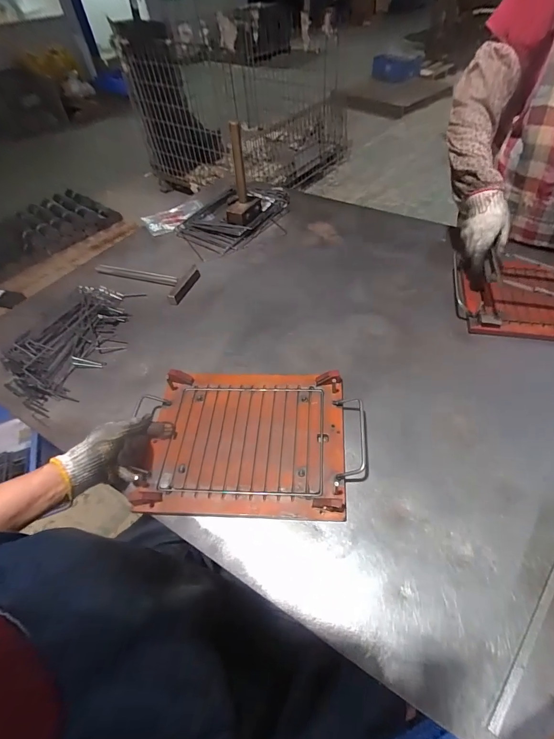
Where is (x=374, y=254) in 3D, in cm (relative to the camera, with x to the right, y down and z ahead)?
(24.2, -28.1, 87.4)

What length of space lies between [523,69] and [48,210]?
2.36 meters

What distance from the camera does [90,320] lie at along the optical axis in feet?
2.49

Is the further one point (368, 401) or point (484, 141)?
point (484, 141)

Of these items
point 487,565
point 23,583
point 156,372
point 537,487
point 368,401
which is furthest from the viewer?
point 156,372

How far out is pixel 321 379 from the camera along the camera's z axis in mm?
600

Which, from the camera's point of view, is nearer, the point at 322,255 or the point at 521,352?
the point at 521,352

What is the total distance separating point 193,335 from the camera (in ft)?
2.38

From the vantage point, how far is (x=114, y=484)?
52.6 cm

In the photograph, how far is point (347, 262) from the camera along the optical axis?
86.4 centimetres

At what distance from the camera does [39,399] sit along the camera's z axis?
65.2 centimetres

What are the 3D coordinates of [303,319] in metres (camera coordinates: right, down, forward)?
(0.058, -0.103, 0.739)

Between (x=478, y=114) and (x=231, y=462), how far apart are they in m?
0.81

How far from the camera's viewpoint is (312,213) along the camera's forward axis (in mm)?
1065

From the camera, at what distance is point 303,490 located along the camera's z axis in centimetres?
49.5

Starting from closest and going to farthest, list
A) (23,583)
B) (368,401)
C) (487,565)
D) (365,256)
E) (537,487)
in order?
(23,583)
(487,565)
(537,487)
(368,401)
(365,256)

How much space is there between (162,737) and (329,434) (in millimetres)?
396

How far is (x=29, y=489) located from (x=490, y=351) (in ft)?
2.44

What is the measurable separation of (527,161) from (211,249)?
2.394 ft

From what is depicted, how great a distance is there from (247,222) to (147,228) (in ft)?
0.99

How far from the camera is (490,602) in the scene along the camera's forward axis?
1.286 feet

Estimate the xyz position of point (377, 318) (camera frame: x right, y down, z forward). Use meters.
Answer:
(0.210, -0.103, 0.728)

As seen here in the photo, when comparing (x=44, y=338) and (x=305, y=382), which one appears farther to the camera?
(x=44, y=338)
